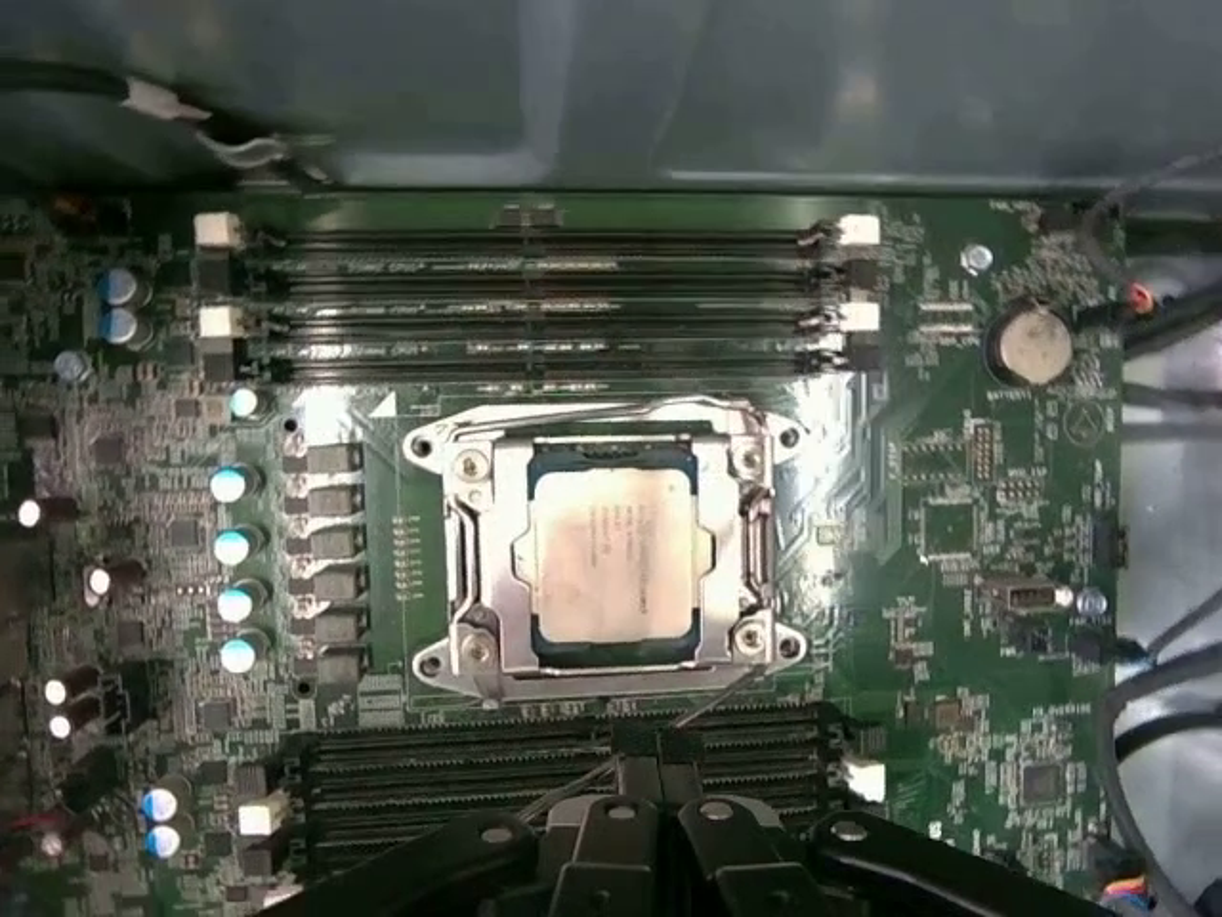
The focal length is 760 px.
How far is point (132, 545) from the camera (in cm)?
18.6
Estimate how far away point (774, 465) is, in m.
0.199
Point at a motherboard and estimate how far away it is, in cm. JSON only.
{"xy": [401, 491], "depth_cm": 19.2}
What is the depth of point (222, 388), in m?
0.186
